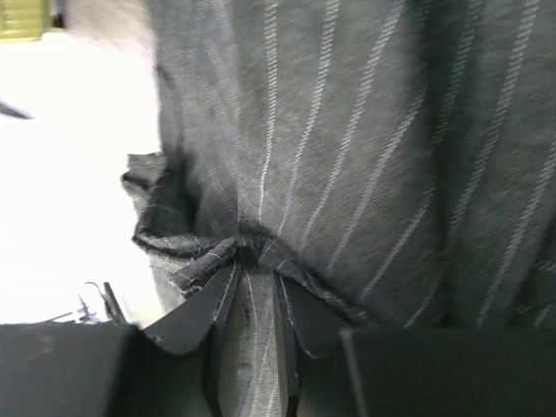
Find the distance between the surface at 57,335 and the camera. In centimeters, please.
roughly 3.3 cm
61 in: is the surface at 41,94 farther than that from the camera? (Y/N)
N
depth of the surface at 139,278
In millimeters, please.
roughly 434 mm
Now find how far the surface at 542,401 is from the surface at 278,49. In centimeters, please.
roughly 10.1 cm
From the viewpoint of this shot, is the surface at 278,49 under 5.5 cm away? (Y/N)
N
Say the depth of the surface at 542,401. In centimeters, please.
roughly 3.1 cm
